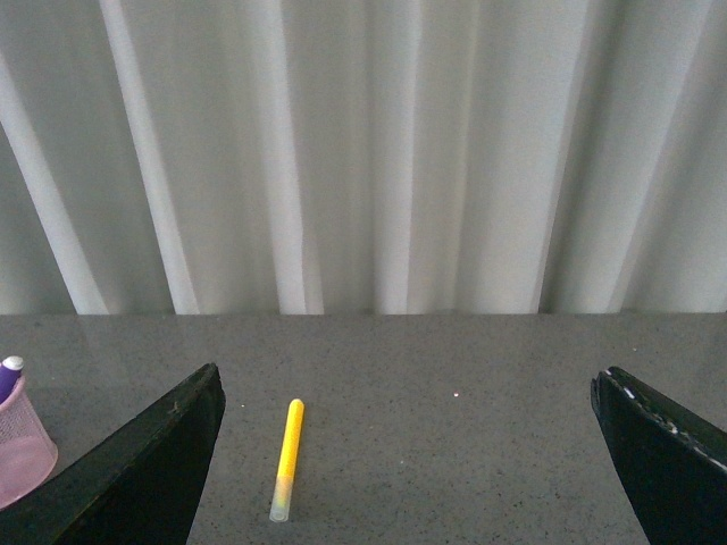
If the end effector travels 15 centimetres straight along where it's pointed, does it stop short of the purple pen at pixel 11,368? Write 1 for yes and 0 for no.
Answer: 1
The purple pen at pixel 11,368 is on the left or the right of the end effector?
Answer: Relative to my fingers, the purple pen at pixel 11,368 is on my left.
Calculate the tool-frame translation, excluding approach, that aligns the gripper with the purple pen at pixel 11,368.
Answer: In the end effector's frame, pointing the fingers straight at the purple pen at pixel 11,368 calls for a shift of 31.7 centimetres left and 19.5 centimetres down.
